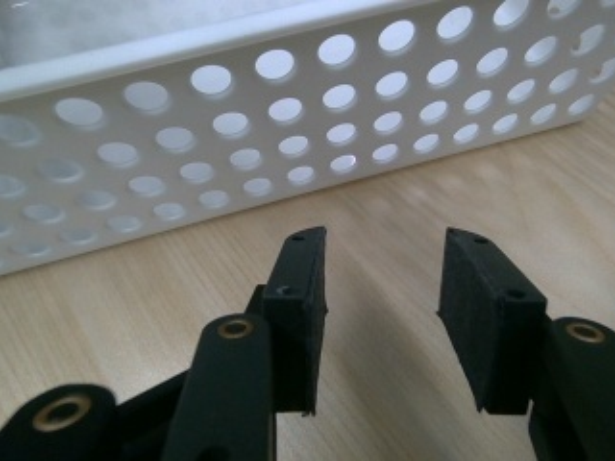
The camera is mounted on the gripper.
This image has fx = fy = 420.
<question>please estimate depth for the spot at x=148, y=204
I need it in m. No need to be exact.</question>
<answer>0.13</answer>
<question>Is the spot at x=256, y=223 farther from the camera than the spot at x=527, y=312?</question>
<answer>yes</answer>
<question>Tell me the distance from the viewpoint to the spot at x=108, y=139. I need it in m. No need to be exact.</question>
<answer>0.11</answer>
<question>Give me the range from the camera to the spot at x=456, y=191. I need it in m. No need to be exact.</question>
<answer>0.14</answer>
